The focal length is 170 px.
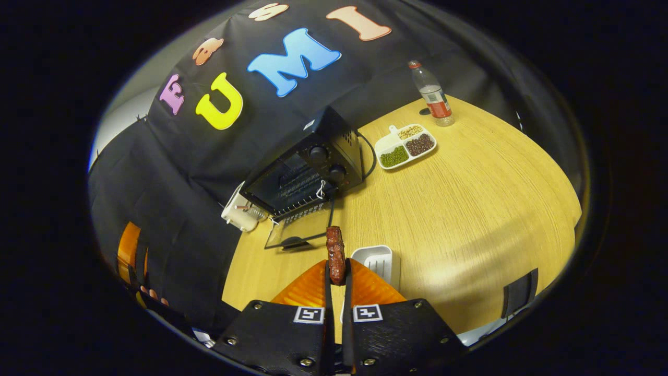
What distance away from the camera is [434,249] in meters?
0.213

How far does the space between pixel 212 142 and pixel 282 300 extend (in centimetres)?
105.6

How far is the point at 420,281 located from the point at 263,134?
0.895 meters

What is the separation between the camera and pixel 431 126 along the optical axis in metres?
0.403

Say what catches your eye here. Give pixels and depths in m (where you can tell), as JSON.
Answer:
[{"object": "white toaster", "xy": [237, 213], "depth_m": 0.664}, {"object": "white rectangular tray", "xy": [378, 261], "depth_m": 0.254}, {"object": "white divided dish", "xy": [407, 147], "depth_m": 0.390}, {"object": "clear bottle", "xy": [432, 96]}, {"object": "meat", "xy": [336, 254], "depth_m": 0.116}, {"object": "oven", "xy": [308, 172], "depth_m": 0.570}]

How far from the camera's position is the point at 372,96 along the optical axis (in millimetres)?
603

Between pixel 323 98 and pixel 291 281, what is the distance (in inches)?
30.24

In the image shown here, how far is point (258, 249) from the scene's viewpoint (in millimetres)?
550

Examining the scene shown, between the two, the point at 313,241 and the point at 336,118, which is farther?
the point at 336,118

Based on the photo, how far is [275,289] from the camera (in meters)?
0.355

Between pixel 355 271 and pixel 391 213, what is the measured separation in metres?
0.227

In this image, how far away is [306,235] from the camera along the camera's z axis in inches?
15.37

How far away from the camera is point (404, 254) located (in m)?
0.242

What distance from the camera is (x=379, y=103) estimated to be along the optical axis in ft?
2.031

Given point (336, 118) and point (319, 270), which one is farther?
point (336, 118)

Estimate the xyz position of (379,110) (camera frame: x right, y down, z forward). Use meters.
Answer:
(0.193, -0.396, 0.644)

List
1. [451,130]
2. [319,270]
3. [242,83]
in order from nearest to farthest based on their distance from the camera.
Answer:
1. [319,270]
2. [451,130]
3. [242,83]

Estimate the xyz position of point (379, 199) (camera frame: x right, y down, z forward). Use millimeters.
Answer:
(96, 23, 361)
